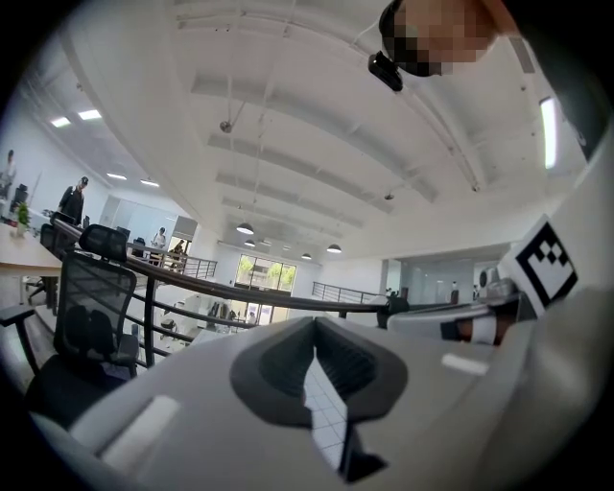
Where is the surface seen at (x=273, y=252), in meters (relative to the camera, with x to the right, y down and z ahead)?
(-1.723, 0.371, 6.796)

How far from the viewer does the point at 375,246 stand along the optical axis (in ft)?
16.509

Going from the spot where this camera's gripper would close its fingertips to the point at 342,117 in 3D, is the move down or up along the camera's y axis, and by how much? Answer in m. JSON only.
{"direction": "up", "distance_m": 2.141}

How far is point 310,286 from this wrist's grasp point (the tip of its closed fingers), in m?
6.930

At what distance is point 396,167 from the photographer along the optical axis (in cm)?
257.3

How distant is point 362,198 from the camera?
397.0 centimetres

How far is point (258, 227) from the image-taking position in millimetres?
6613

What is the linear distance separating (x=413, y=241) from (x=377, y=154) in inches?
115.91

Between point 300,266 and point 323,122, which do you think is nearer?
point 323,122

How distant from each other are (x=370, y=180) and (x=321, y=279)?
5.035 metres

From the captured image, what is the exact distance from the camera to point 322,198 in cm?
458.6

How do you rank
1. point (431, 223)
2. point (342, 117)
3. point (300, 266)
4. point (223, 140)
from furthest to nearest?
point (300, 266) → point (431, 223) → point (223, 140) → point (342, 117)

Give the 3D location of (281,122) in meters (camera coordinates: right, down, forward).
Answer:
(-0.523, -2.275, 2.177)

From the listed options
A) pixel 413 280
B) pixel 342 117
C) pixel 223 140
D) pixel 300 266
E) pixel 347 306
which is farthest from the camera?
pixel 300 266

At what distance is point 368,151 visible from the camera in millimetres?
2323

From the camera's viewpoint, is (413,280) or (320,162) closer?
(320,162)

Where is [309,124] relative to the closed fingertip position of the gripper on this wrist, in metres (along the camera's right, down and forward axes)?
(-0.016, -2.031, 1.849)

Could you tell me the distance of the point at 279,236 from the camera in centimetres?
689.9

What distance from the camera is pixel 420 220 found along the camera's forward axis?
3813 mm

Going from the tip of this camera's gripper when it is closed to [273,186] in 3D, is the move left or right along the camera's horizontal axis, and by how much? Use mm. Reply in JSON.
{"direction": "left", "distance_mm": 1158}

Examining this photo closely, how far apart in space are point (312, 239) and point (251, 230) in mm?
3679

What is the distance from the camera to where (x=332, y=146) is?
102.37 inches

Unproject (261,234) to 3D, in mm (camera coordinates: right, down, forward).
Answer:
(-2301, -500, 6656)

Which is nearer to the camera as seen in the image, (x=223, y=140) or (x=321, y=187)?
(x=223, y=140)

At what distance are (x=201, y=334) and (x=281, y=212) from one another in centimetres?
541.8

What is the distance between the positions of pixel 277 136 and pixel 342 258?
5.123m

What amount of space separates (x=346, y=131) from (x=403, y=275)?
5319mm
